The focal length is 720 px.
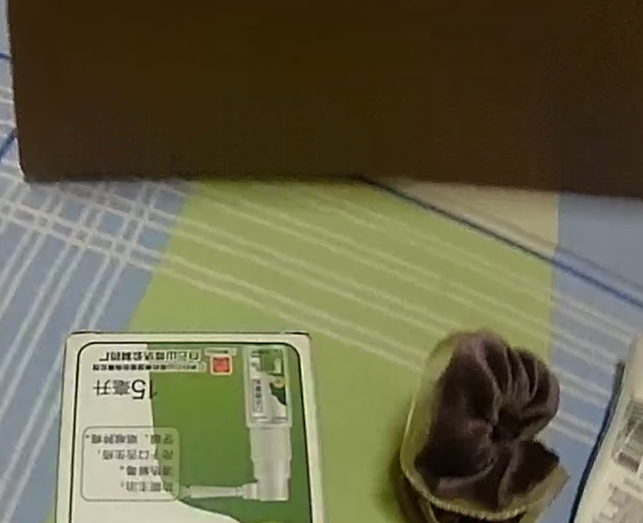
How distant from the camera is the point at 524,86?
0.253m

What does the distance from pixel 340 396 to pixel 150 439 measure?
126 mm

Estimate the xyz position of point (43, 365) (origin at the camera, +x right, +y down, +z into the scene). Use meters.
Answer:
(-0.085, 0.031, 0.208)

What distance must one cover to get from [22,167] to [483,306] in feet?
0.579

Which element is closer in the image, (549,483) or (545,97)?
(549,483)

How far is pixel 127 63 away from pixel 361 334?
0.388 ft

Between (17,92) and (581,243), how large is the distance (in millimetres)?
235

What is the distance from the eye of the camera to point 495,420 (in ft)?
0.645

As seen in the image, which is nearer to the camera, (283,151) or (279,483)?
(279,483)

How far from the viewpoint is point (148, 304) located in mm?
231

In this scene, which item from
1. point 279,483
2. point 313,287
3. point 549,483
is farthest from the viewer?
point 313,287

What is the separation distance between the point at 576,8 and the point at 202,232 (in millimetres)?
152

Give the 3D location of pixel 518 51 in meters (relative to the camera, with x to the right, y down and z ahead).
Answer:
(0.069, -0.073, 0.237)

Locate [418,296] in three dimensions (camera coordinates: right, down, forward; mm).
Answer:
(36, 12, 265)

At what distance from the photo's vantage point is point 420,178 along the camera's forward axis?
0.294 meters

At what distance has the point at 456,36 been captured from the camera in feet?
0.743

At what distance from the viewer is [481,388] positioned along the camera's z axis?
7.68 inches

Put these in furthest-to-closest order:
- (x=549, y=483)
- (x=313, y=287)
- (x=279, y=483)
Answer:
(x=313, y=287) → (x=549, y=483) → (x=279, y=483)

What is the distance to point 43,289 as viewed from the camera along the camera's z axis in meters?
0.223

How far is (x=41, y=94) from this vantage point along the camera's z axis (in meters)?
0.211

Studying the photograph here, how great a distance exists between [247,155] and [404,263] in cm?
7.0

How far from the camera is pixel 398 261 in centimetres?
27.1
